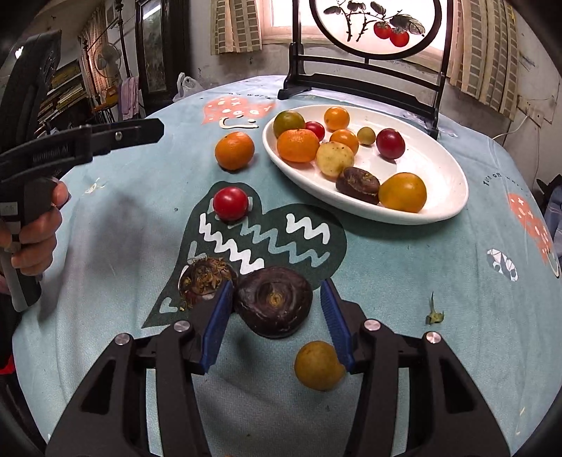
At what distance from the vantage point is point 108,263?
0.16 m

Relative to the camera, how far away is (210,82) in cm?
124.8

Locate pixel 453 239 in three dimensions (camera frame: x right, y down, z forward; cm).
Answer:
(17.0, 1.0, 15.9)

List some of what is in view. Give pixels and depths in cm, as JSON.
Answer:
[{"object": "red tomato", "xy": [230, 203], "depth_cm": 17.4}, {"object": "dark brown round fruit", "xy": [273, 301], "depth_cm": 11.9}, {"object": "green leaf scrap", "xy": [434, 315], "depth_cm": 11.6}, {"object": "white oval plate", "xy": [443, 165], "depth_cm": 22.1}, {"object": "small yellow fruit", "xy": [318, 366], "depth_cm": 9.2}, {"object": "dried husk", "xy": [204, 278], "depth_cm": 12.7}]

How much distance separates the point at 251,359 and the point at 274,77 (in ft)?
2.56

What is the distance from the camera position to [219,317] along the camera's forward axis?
0.295 feet

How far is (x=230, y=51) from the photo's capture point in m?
0.82

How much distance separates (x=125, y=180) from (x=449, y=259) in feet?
1.28

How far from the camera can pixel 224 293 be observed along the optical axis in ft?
0.34

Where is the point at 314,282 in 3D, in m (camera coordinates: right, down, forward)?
(0.025, 0.037, 0.147)

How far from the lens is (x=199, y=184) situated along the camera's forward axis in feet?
0.73

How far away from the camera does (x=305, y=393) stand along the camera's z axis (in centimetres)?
9.6

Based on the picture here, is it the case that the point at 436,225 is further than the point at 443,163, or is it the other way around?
the point at 443,163

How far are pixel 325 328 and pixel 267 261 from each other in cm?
6.5

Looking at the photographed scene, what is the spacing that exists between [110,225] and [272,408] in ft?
0.77

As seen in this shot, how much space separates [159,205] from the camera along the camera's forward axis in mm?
205

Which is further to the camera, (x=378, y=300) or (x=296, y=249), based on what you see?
(x=296, y=249)

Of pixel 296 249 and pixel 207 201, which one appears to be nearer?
pixel 296 249
